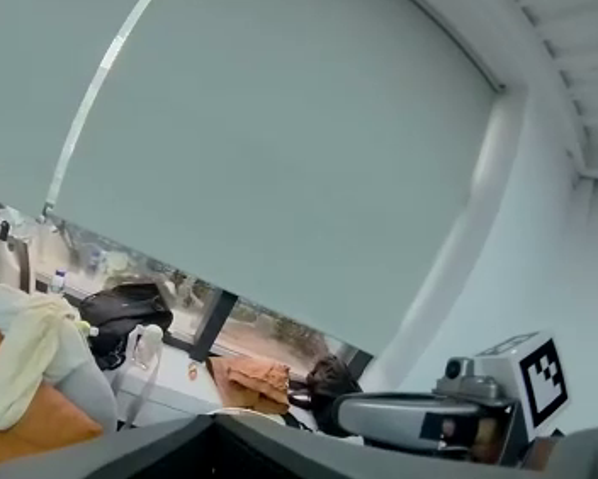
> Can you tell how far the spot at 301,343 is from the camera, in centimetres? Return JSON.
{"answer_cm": 150.6}
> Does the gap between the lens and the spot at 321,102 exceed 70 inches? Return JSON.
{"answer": false}
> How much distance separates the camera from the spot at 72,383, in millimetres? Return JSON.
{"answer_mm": 492}
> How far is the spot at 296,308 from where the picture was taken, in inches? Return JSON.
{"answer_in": 45.6}
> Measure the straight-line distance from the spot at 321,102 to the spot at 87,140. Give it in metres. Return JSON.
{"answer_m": 0.938}
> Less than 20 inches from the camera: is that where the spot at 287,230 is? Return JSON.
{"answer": false}
